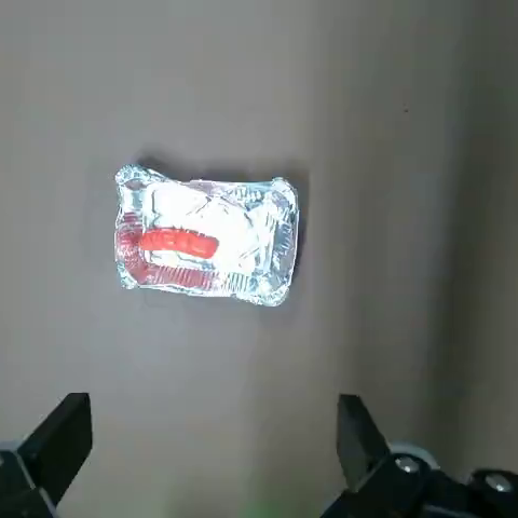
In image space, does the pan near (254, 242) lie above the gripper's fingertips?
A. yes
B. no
A. yes
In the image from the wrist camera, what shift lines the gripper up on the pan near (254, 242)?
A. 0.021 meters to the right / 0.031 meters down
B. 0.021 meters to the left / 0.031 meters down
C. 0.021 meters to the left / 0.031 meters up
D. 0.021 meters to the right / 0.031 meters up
D. 0.021 meters to the right / 0.031 meters up
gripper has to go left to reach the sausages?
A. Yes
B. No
A. Yes
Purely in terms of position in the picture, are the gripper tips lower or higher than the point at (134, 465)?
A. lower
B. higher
B. higher
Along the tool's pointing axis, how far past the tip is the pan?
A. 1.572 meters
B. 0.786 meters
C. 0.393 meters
C. 0.393 meters
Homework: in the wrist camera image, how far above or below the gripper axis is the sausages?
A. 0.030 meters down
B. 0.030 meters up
B. 0.030 meters up
